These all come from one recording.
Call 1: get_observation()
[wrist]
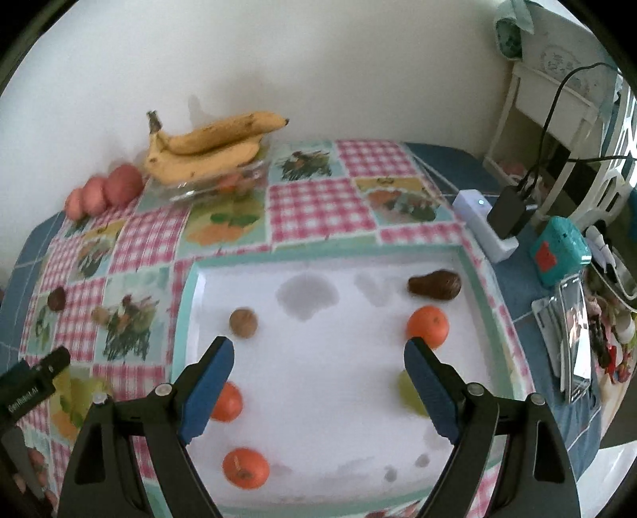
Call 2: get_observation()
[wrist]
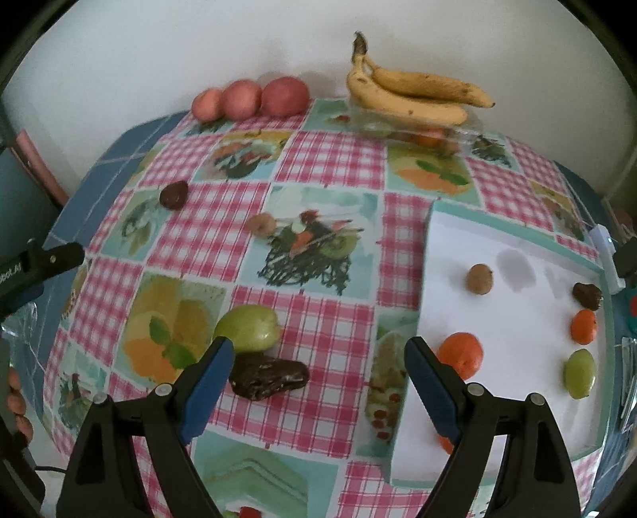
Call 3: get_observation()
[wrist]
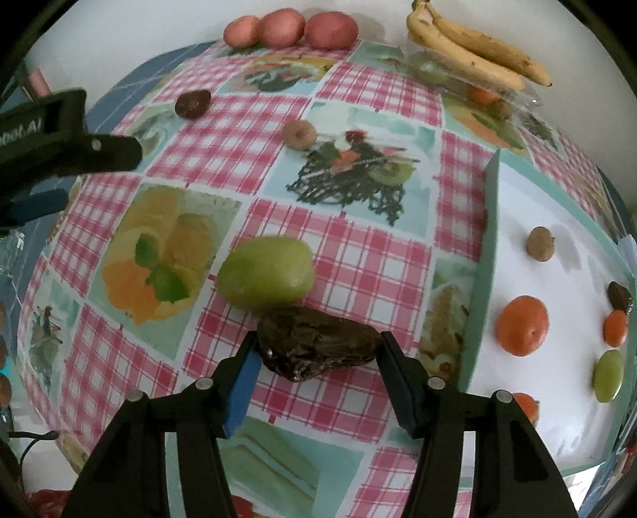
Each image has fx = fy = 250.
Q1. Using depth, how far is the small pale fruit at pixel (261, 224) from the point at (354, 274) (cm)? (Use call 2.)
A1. I get 9.5 centimetres.

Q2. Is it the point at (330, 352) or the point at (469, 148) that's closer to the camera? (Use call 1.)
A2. Should be the point at (330, 352).

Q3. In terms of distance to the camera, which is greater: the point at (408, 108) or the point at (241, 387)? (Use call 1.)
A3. The point at (408, 108) is further.

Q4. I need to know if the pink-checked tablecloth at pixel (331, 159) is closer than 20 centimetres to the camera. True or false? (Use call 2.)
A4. false

